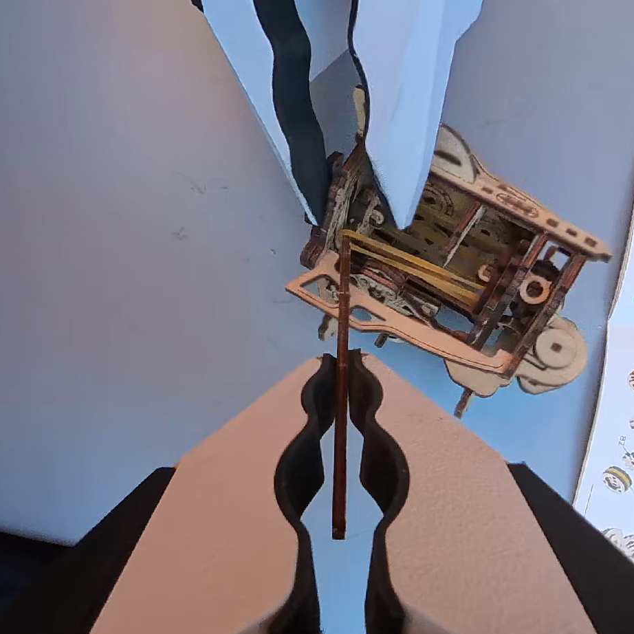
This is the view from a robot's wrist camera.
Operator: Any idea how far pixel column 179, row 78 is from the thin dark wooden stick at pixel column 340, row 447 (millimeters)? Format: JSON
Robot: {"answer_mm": 182}
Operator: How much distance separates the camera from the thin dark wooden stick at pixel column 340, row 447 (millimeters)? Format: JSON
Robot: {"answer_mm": 143}
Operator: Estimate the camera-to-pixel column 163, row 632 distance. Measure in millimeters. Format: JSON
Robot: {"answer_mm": 64}
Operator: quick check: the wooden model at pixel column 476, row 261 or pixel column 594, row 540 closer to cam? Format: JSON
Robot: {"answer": "pixel column 594, row 540"}
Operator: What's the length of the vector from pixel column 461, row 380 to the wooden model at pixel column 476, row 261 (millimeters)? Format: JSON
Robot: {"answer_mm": 39}
